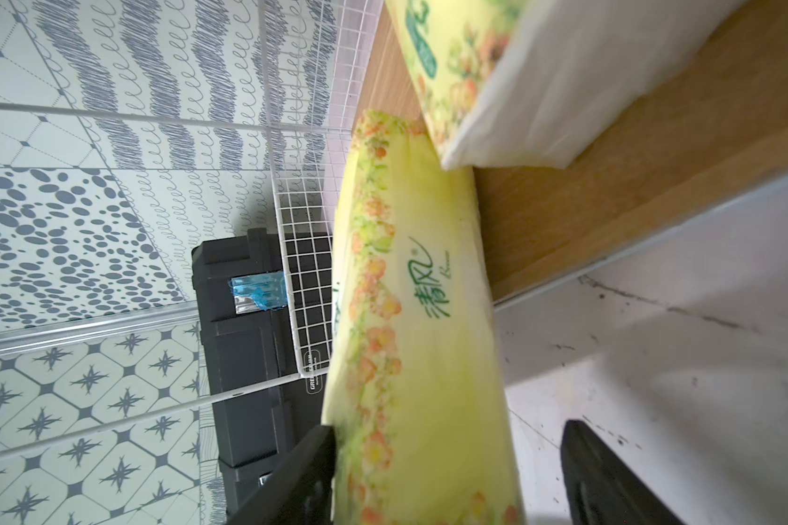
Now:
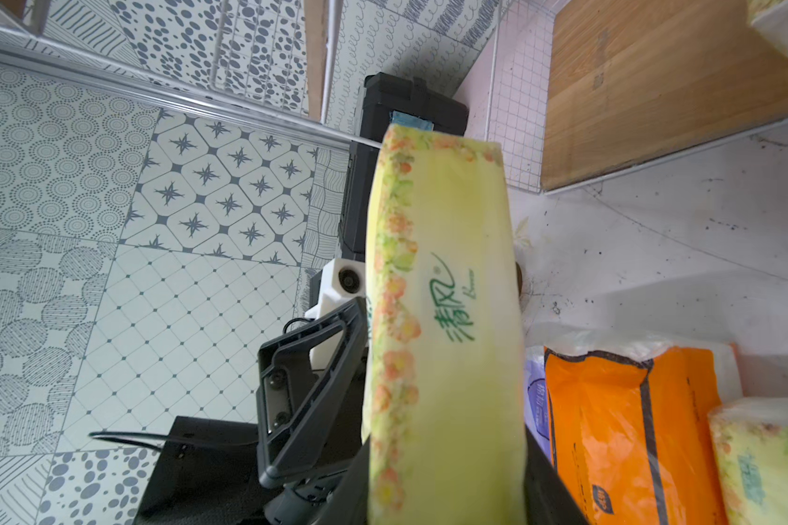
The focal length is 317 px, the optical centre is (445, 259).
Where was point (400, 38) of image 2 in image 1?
[232, 190]
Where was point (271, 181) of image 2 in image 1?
[140, 390]
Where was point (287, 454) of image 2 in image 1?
moved
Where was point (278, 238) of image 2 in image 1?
[161, 461]
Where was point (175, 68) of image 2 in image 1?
out of view
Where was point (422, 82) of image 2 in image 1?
[260, 231]
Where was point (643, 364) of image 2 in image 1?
out of view
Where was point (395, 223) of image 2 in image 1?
moved
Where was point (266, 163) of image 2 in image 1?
[129, 371]
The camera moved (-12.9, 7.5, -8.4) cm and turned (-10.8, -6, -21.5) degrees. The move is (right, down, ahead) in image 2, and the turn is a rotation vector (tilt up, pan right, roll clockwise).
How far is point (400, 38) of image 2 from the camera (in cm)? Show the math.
Match in image 1: (232, 190)
Lens distortion: small, but non-square pixels can throw off triangulation
Estimated depth ≈ 58.8 cm
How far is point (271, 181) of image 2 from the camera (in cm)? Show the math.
Match in image 1: (140, 390)
Lens distortion: small, but non-square pixels can throw off triangulation
Estimated depth ≈ 79.1 cm
